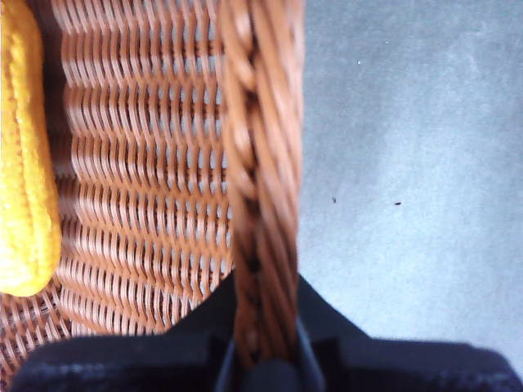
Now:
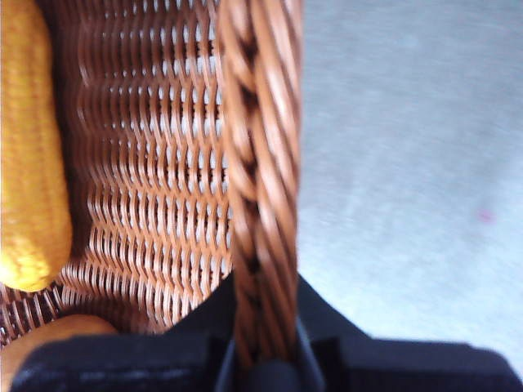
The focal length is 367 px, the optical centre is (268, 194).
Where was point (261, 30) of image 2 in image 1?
moved
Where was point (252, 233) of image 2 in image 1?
moved
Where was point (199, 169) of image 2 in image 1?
moved
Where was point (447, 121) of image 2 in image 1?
hidden
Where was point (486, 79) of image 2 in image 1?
hidden
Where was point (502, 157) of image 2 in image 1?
hidden
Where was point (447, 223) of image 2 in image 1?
hidden
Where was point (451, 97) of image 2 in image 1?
hidden
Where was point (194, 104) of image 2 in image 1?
moved
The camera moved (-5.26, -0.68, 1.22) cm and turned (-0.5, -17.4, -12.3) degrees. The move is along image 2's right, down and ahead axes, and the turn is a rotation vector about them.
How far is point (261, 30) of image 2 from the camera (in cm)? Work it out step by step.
Match in image 1: it moved, so can't triangulate
Estimated depth: about 7.2 cm
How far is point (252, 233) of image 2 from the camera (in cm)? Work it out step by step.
Match in image 1: it moved, so can't triangulate
Estimated depth: about 8.1 cm
